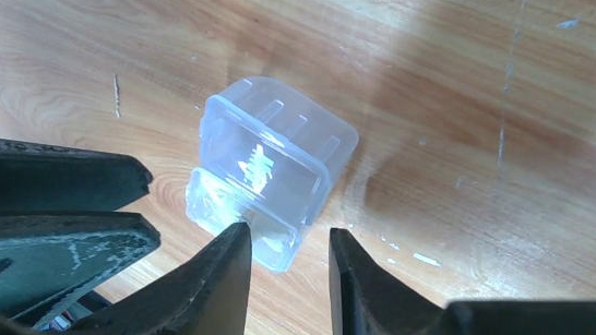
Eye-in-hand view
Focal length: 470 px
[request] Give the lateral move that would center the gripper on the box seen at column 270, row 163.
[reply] With respect to the gripper tips, the lateral displacement of the box seen at column 270, row 163 is 0.4 cm to the left.
